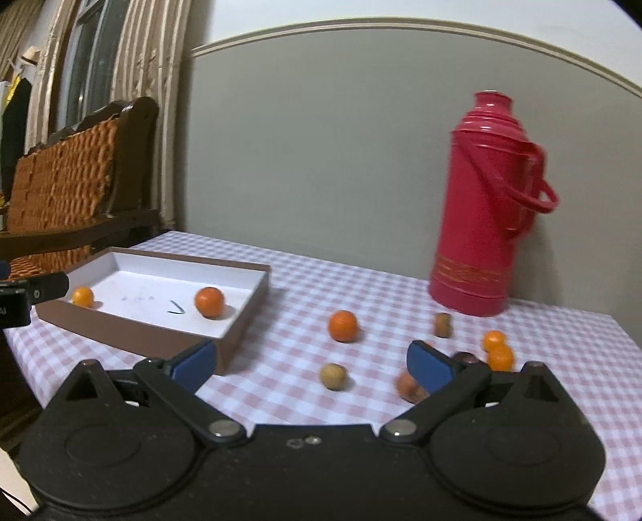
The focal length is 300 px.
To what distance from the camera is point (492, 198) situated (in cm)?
37.6

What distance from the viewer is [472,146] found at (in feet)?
1.20

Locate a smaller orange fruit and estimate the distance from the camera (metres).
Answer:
(83,297), 0.334 metres

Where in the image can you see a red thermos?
(488, 209)

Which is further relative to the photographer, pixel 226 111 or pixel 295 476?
pixel 226 111

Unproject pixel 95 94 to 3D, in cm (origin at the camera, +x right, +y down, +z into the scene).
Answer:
(-118.4, -94.9, 106.7)

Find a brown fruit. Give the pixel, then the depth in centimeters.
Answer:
(442, 325), 36.8 centimeters

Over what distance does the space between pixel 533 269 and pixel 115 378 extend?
2.223 feet

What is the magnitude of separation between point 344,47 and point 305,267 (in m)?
0.50

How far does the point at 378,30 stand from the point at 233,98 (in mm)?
401

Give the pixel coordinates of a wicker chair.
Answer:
(64,176)

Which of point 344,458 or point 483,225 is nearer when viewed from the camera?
point 344,458

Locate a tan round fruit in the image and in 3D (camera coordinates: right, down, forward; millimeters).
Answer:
(333, 376), at (18, 99, 268)

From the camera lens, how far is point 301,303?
0.45 m

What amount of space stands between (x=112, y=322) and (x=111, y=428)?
288 mm

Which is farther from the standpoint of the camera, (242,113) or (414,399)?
(242,113)

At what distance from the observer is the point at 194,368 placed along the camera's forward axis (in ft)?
0.34

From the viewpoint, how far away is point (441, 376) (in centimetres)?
10.0

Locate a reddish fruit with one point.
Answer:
(409,387)

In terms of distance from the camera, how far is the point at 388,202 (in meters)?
0.60

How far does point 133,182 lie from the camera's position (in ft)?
2.30

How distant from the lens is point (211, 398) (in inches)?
9.74

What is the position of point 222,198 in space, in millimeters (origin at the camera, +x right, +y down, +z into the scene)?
(-247, -194, 761)
